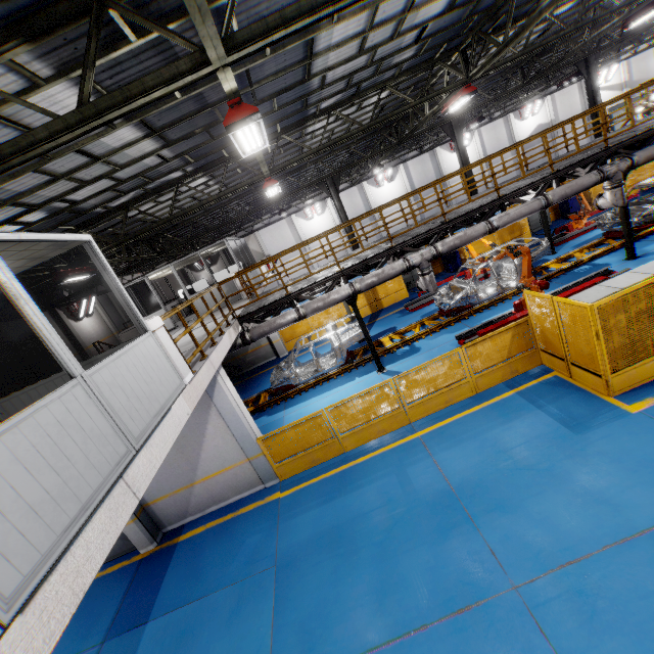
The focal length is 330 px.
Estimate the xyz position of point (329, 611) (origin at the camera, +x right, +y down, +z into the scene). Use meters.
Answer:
(0.04, 4.85, 5.58)

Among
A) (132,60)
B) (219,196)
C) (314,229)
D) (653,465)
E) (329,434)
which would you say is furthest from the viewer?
(314,229)

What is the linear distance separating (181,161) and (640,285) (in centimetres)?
1186

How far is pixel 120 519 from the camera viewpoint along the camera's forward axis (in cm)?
355

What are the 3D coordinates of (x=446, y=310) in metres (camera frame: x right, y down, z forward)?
(4.99, -0.71, 13.72)

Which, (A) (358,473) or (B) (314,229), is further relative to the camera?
(B) (314,229)

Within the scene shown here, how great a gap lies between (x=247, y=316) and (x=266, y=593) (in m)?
7.69

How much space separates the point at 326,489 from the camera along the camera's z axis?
26.8ft

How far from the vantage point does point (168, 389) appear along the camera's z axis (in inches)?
218

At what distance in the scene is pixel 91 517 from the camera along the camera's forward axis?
3250mm

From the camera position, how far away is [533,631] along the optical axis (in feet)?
14.1

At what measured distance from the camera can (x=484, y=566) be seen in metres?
5.21

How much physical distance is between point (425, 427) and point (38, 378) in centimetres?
1953

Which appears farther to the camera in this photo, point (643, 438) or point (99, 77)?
point (643, 438)

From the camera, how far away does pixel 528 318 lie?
8633 mm

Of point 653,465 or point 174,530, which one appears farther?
point 174,530

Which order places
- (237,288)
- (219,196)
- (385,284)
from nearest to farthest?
(219,196) → (237,288) → (385,284)

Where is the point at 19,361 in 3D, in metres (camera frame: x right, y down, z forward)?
(-15.49, 1.73, 16.50)

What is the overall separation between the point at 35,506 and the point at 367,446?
24.2ft

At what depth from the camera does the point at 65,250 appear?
5.31 metres

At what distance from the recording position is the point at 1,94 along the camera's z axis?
3.87 meters

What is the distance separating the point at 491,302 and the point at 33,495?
14.6 meters

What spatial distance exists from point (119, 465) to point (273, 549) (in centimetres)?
485
